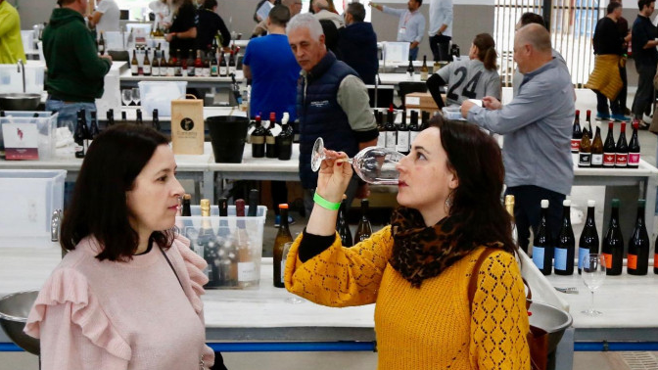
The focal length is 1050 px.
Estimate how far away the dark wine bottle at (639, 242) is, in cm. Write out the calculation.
Edges: (642, 199), (636, 275)
Physical size ≈ 28.2 cm
Size in the image = sqrt((642 - 636)^2 + (275 - 199)^2) = 76 px
Distance = focal length * physical size / size in the image = 1050 * 28.2 / 76 = 389.6 cm
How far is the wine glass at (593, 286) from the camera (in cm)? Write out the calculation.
Edges: (588, 249), (590, 316)
Physical size ≈ 21.6 cm
Size in the image = sqrt((590 - 588)^2 + (316 - 249)^2) = 67 px
Distance = focal length * physical size / size in the image = 1050 * 21.6 / 67 = 338.5 cm
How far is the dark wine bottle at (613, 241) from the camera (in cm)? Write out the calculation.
Edges: (618, 199), (610, 275)
Physical size ≈ 29.2 cm
Size in the image = sqrt((618 - 610)^2 + (275 - 199)^2) = 76 px
Distance = focal length * physical size / size in the image = 1050 * 29.2 / 76 = 403.4 cm
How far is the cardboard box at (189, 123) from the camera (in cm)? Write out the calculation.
Edges: (187, 97), (187, 155)
Physical size ≈ 32.3 cm
Size in the image = 155 - 97 = 58 px
Distance = focal length * physical size / size in the image = 1050 * 32.3 / 58 = 584.7 cm
